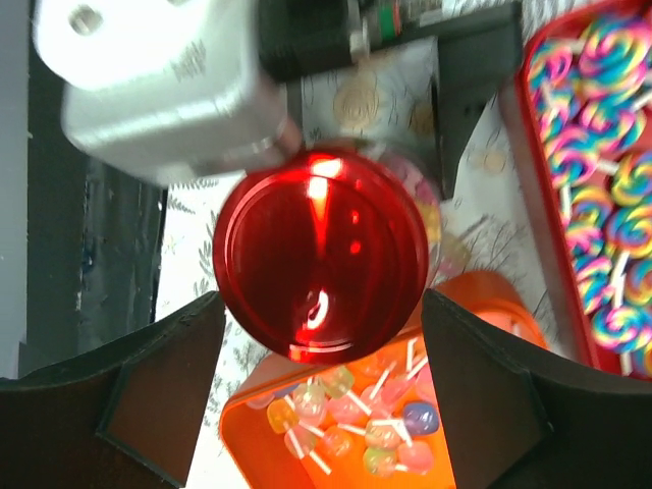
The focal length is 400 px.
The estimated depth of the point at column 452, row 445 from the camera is 11.2 cm.
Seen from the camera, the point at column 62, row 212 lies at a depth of 30.3 cm.
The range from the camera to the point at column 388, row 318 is 10.9 cm.
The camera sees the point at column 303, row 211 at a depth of 10.8 cm.
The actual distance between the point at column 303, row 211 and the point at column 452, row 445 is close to 7.8 cm.
